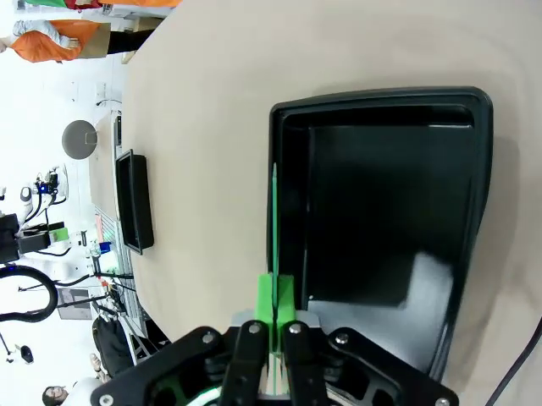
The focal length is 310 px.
Judging by eye, point (306,364) is 85 mm from the camera.
The picture puts point (362,85) at a depth of 174 mm.
The depth of point (9,170) is 2114 mm.
